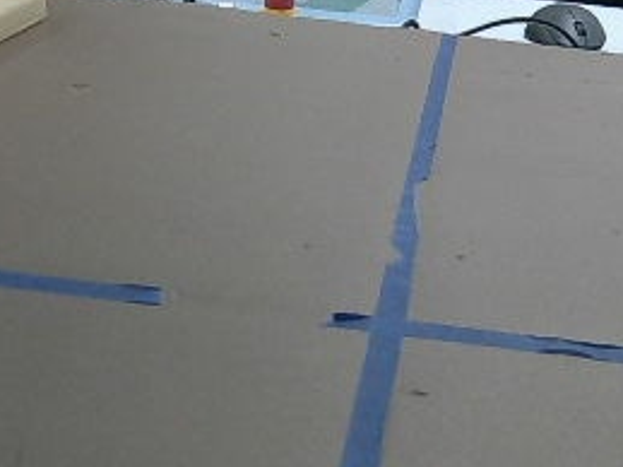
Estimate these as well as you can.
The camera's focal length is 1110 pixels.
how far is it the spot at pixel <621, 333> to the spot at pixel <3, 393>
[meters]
0.188 metres
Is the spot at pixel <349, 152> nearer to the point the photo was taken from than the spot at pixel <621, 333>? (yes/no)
no
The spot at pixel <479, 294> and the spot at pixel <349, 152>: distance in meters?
0.137 metres
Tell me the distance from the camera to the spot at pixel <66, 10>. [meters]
0.679 metres
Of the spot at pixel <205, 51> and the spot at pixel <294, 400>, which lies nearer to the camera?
the spot at pixel <294, 400>
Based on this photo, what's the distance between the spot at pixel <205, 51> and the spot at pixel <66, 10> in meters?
0.107 metres
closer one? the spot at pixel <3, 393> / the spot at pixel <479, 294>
the spot at pixel <3, 393>
